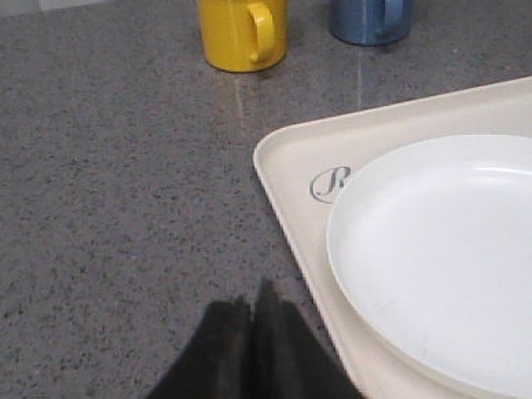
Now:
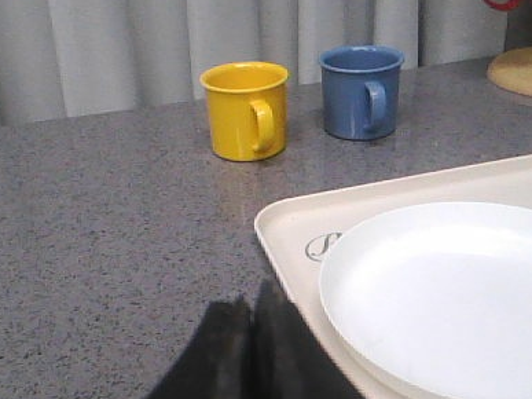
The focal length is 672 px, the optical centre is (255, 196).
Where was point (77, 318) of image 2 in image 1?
[61, 269]
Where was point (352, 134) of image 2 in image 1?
[362, 39]
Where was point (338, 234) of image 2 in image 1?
[347, 169]
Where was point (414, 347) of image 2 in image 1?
[429, 310]
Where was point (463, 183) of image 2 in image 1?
[485, 103]
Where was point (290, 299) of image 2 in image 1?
[293, 252]
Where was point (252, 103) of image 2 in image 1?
[249, 7]
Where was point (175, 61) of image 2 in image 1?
out of view
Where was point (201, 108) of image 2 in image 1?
[191, 1]
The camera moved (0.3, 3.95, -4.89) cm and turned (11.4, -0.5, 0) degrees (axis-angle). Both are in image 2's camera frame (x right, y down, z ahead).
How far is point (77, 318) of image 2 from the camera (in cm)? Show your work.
In image 1: (61, 269)
Lens distortion: small
Without the rotation = (61, 269) rotated by (-11.4, 0.5, 0) degrees = (59, 409)
Disparity in y = 409 − 318 = 91 px
Pixels from centre = 409 − 196 = 213 px
Depth = (focal length × move down − pixels from centre × move ahead) / disparity = (672 × 3.95 − 213 × (-4.89)) / 91 = (2654.4 − (-1041.57)) / 91 = 3695.97 / 91 = 40.6 cm
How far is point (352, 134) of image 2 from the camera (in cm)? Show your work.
In image 1: (362, 39)
Lens distortion: small
Without the rotation = (362, 39) rotated by (-11.4, 0.5, 0) degrees = (365, 175)
Disparity in y = 175 − 134 = 41 px
Pixels from centre = 175 − 196 = -21 px
Depth = (focal length × move down − pixels from centre × move ahead) / disparity = (672 × 3.95 − (-21) × (-4.89)) / 41 = (2654.4 − 102.69) / 41 = 2551.71 / 41 = 62.2 cm
